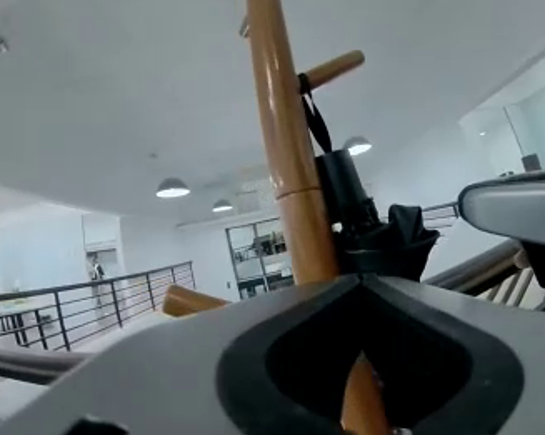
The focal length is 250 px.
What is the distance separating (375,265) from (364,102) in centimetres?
499.4

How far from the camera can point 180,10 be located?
2154 mm

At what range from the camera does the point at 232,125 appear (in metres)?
4.49

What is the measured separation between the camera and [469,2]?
1571mm

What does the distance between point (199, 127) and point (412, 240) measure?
15.591 ft

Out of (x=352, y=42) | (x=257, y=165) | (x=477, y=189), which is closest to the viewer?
(x=477, y=189)

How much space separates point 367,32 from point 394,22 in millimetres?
400

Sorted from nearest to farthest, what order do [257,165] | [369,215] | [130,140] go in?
1. [369,215]
2. [130,140]
3. [257,165]

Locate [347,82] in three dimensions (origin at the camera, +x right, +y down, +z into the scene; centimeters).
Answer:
(116.2, -223.9, 364.2)

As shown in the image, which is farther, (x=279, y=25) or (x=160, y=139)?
(x=160, y=139)

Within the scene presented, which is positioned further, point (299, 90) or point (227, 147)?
point (227, 147)

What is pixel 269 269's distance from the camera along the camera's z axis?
25.734 feet

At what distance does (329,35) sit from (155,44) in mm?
2168

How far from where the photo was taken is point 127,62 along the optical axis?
276.0 centimetres

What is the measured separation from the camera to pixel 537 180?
0.259ft

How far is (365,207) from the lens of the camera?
157 mm

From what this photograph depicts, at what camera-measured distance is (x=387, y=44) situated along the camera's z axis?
9.099ft

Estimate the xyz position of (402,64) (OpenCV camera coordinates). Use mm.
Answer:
(1977, -2426, 3109)

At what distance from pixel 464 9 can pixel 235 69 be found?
3.17 meters

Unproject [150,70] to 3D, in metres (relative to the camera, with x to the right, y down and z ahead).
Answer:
(-1.714, -1.782, 2.981)

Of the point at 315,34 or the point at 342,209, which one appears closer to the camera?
the point at 342,209

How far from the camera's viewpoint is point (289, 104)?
0.521ft

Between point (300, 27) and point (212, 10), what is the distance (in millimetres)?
1072
